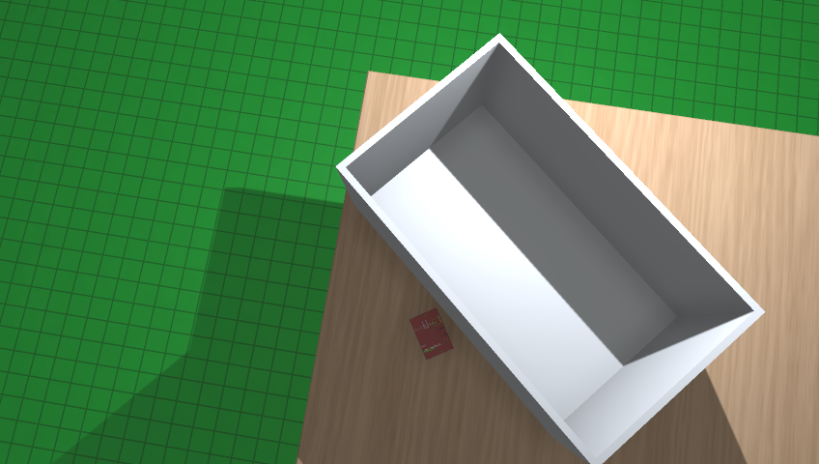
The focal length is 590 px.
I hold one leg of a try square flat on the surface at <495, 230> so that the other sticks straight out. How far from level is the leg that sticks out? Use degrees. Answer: 90
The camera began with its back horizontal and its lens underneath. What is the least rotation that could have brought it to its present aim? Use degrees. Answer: 10
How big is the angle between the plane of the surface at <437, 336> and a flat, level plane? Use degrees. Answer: 0
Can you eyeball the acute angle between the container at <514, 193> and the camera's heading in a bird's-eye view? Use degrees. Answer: 36
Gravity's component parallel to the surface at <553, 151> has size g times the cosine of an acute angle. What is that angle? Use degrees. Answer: 0
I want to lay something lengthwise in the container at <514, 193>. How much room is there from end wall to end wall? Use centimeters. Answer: 40
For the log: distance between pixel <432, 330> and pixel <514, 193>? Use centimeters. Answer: 22
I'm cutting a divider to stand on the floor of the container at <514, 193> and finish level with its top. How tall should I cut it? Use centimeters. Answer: 19
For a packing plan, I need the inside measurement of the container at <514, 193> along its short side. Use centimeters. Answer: 23
